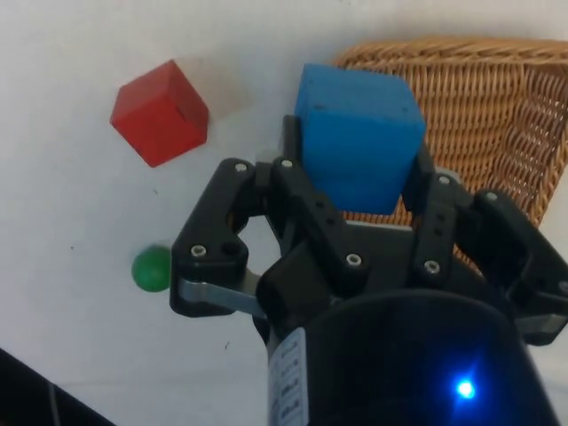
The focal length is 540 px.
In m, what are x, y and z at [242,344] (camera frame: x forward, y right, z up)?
(0.654, -0.052, -0.148)

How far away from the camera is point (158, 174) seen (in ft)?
1.56

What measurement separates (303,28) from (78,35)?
0.16 meters

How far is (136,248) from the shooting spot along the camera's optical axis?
536mm

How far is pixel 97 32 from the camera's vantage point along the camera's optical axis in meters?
0.39

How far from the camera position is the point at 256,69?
413 mm

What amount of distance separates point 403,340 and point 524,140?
14.60 inches

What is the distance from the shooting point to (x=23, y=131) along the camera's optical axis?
17.35 inches

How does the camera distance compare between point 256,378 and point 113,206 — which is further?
point 256,378

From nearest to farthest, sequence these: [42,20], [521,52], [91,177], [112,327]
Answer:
1. [521,52]
2. [42,20]
3. [91,177]
4. [112,327]

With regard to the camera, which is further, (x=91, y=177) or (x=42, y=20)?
(x=91, y=177)

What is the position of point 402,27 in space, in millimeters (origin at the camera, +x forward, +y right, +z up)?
(396, 85, 142)

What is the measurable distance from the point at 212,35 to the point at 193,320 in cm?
33.9

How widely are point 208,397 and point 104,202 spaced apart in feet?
1.15

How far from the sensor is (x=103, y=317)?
23.85 inches

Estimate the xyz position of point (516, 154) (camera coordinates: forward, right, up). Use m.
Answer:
(0.441, 0.187, 0.055)

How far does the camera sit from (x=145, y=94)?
38.5cm

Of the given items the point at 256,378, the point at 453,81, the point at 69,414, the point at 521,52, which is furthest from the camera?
the point at 69,414

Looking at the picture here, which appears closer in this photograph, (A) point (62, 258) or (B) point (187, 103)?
(B) point (187, 103)

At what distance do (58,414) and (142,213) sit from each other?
103.2 centimetres

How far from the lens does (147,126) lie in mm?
385

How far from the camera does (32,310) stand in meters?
0.59

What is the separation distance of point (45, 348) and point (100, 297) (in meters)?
0.12
